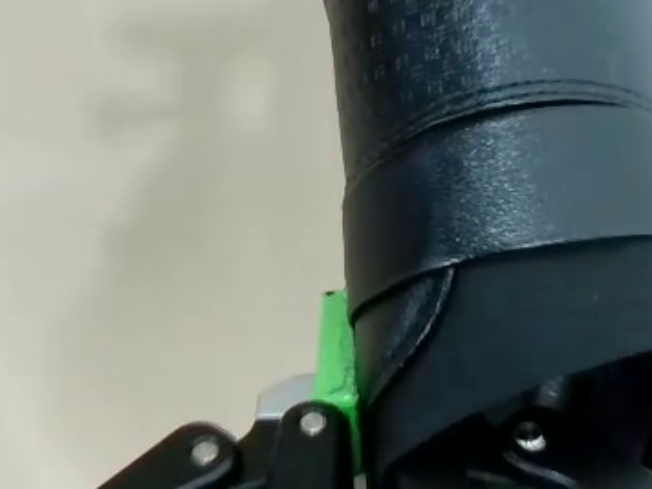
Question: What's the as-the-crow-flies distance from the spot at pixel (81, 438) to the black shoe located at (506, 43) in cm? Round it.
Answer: roughly 30 centimetres

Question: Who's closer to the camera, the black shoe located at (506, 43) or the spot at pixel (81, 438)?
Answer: the black shoe located at (506, 43)

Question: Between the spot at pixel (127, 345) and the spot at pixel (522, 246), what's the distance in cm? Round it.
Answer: roughly 26 centimetres

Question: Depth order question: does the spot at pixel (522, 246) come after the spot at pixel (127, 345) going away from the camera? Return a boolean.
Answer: false

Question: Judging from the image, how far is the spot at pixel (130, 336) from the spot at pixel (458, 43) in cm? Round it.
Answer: roughly 25 centimetres

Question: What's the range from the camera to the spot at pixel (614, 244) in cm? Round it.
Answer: roughly 9 centimetres

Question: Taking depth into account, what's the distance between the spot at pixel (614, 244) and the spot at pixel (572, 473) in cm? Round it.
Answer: roughly 3 centimetres

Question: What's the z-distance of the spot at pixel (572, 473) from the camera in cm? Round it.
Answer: roughly 9 centimetres

